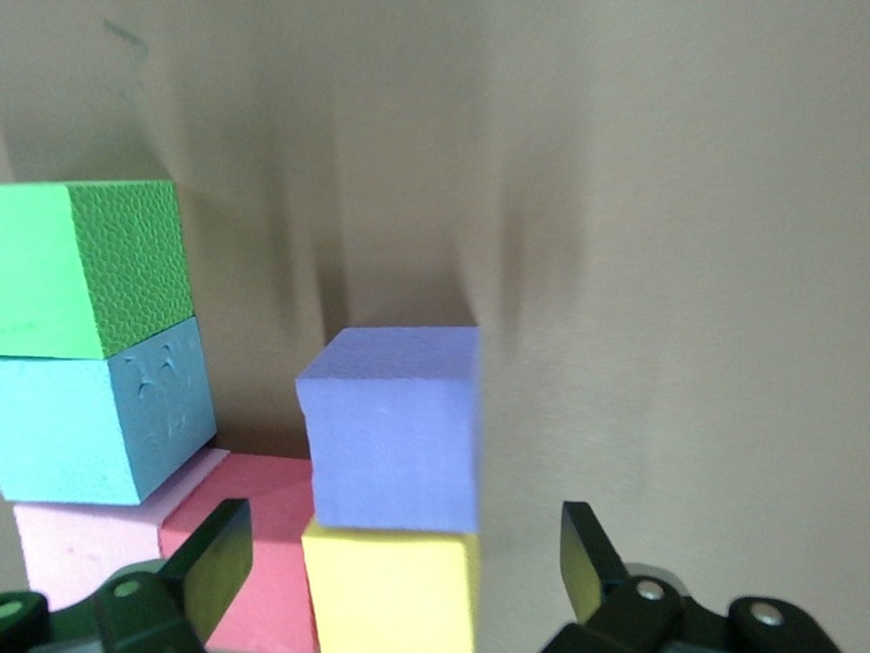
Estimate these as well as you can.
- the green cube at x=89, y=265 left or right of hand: left
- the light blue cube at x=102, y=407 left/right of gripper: left
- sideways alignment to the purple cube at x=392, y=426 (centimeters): left: 0.6
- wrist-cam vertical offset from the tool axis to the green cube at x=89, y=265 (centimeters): up: 8.3
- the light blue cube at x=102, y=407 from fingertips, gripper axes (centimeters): left: 11.3, up: 3.2, forward: 2.9
